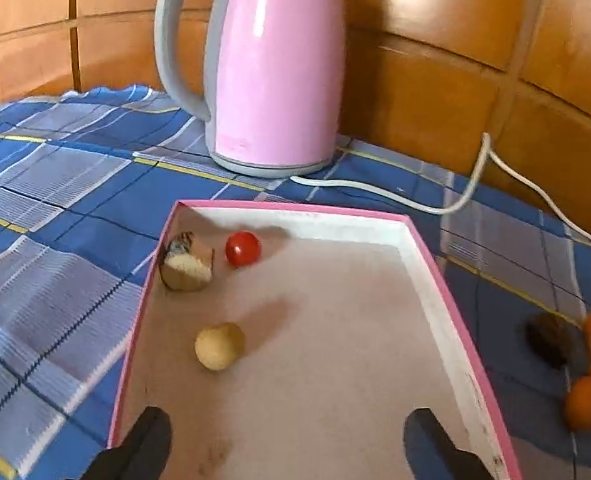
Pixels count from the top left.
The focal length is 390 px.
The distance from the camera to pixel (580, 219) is 44.6 centimeters.
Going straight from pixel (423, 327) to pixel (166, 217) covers 22.4 centimeters.
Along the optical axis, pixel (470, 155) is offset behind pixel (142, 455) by 40.3 centimeters.
